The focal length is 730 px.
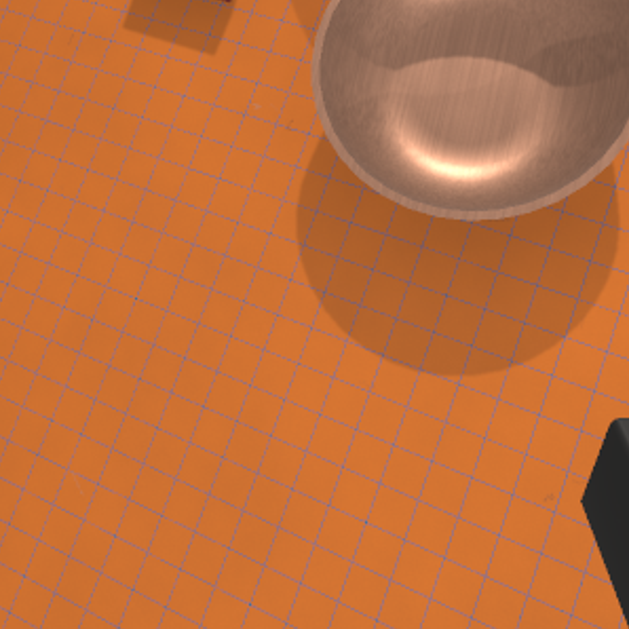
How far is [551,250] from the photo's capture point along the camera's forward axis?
26.0 centimetres

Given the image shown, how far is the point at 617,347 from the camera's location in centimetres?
25.4

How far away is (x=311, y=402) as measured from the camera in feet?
0.887

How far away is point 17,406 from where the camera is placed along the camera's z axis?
11.44 inches

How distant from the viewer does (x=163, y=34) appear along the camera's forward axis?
0.966 ft

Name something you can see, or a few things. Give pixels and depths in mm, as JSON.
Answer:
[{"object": "bowl", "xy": [482, 64], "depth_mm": 266}]

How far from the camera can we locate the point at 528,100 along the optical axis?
10.31 inches

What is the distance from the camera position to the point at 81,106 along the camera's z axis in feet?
0.978

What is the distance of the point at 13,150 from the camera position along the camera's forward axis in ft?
0.990
